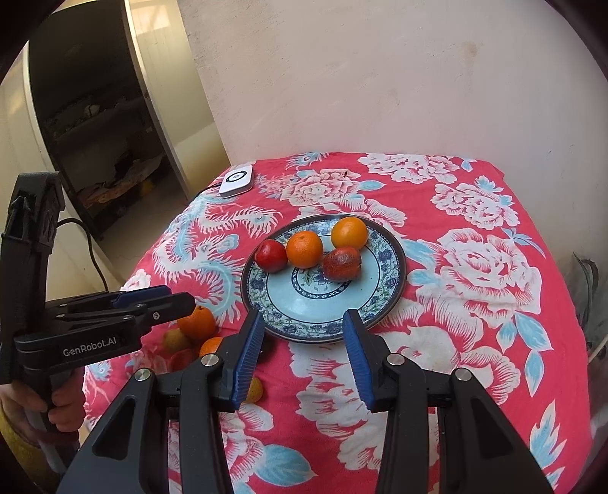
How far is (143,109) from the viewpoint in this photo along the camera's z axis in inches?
82.39

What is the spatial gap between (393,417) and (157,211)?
2.344 metres

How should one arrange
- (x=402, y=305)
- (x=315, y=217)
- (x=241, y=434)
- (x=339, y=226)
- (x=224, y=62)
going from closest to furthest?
(x=241, y=434) < (x=402, y=305) < (x=339, y=226) < (x=315, y=217) < (x=224, y=62)

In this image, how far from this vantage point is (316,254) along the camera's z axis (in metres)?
0.207

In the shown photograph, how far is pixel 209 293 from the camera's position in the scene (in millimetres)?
229

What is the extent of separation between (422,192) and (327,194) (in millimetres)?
134

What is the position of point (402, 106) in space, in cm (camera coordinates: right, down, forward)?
(16.7, -25.5, 31.5)

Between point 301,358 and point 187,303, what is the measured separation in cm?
9.6

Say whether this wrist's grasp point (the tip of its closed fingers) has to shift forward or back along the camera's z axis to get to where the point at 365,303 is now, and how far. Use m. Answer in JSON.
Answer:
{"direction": "forward", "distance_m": 0.050}

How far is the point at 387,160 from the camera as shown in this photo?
36.8 centimetres

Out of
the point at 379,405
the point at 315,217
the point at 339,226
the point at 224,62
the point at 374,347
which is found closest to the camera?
the point at 379,405

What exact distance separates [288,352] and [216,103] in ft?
1.594

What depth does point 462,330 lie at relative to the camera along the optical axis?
14.3 centimetres

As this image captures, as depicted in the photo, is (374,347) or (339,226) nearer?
(374,347)

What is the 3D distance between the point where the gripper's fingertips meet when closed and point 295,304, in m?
0.066

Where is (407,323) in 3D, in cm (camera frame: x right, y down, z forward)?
(7.9, 5.2, 16.1)

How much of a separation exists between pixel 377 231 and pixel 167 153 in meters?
1.536

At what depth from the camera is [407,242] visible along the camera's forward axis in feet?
0.728

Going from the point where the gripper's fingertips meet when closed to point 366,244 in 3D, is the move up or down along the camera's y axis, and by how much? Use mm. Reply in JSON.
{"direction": "up", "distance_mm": 47}

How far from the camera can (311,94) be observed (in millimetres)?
345

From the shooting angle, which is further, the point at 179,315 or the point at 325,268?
the point at 325,268

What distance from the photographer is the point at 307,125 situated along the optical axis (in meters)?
0.393

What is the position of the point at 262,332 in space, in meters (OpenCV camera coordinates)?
(-0.021, 0.038, 0.111)

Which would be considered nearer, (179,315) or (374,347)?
(374,347)

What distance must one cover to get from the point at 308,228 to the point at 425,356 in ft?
0.574

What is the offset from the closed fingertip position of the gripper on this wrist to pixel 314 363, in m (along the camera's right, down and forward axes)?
(0.006, 0.041, 0.027)

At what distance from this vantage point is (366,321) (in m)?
0.161
